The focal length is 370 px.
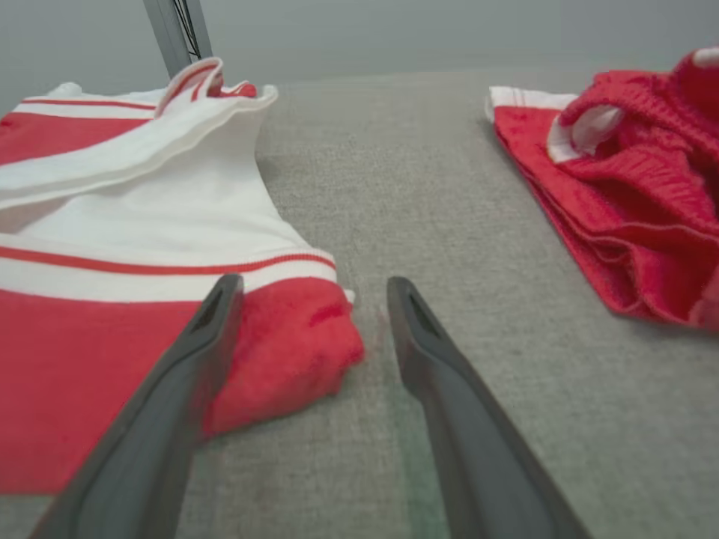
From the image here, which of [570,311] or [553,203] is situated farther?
[553,203]

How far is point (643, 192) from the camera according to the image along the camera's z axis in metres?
0.135

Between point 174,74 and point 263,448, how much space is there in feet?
1.888

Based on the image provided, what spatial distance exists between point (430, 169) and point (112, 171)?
0.133 metres

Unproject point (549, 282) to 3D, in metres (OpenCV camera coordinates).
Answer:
(0.064, 0.004, 0.132)

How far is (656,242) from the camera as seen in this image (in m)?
0.119

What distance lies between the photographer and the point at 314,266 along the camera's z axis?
0.108 meters

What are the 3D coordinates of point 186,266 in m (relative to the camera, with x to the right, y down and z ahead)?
(-0.053, -0.001, 0.109)

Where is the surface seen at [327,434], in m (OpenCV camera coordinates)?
(-0.008, 0.043, 0.095)

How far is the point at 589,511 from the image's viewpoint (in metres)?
0.088

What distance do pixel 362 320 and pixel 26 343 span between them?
96 millimetres

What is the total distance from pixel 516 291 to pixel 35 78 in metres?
0.676

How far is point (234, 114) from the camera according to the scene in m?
0.142

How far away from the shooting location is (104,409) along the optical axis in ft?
0.274

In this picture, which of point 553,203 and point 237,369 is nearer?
point 237,369

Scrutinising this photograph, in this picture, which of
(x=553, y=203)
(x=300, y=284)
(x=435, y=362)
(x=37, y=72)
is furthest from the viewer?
(x=37, y=72)

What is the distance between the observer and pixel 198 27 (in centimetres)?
47.0

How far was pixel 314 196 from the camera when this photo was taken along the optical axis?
161mm

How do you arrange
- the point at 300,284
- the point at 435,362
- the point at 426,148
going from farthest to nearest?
1. the point at 426,148
2. the point at 300,284
3. the point at 435,362

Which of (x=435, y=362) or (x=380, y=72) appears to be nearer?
(x=435, y=362)

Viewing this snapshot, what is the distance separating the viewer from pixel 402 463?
0.092 m

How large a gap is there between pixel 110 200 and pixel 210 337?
0.082 metres
